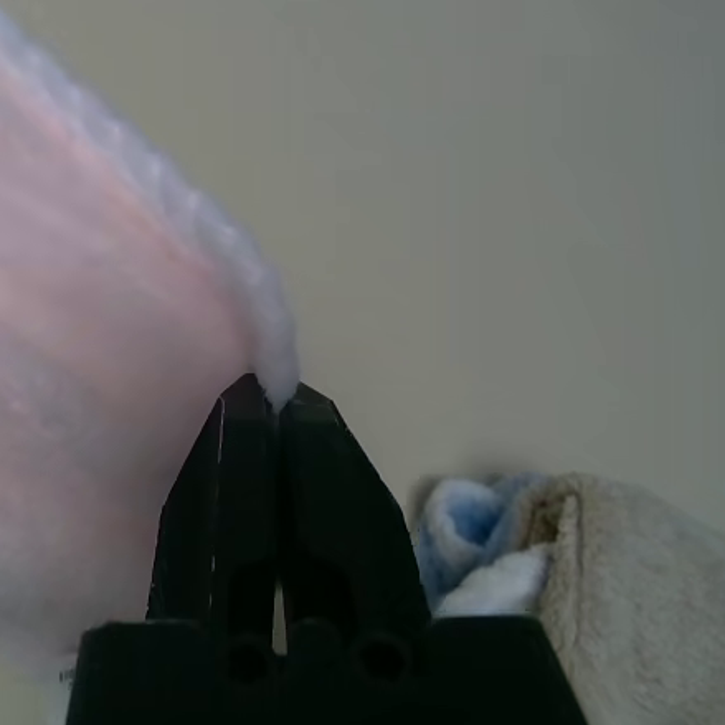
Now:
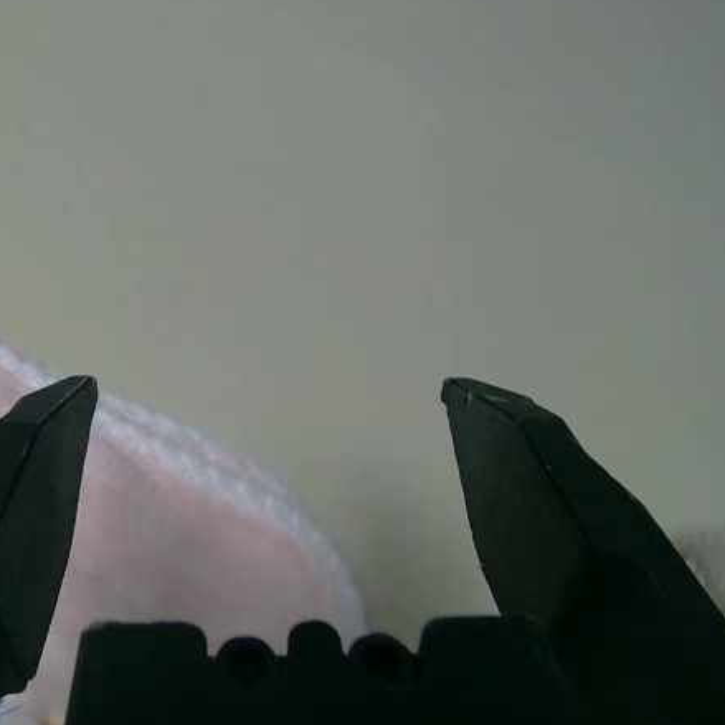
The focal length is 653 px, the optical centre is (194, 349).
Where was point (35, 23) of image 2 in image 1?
out of view
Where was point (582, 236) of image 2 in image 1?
[628, 159]
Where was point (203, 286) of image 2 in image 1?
[217, 53]
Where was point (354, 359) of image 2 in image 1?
[348, 194]
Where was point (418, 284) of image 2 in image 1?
[445, 143]
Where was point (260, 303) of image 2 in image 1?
[272, 96]
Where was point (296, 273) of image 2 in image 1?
[323, 79]
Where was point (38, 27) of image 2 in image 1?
out of view
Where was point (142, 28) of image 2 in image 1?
out of view
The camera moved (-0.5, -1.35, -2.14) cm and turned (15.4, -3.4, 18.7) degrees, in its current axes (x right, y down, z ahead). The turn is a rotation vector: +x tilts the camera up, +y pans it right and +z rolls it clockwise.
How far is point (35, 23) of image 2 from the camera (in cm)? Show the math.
Same point in image 1: out of view, so can't triangulate
Estimated depth ~ 31.7 cm
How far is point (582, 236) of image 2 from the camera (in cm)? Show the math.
Same point in image 1: (628, 159)
Lens distortion: too large to triangulate
Estimated depth ~ 32.4 cm
